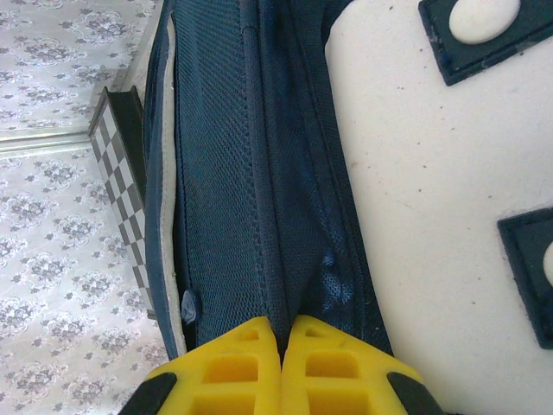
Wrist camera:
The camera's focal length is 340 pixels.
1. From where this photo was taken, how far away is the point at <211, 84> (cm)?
11 centimetres
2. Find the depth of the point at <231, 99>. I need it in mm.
100 millimetres
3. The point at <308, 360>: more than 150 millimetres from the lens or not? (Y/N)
N
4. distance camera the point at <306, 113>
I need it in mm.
104 millimetres
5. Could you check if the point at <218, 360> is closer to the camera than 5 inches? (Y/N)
Y
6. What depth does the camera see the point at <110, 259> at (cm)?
67 centimetres
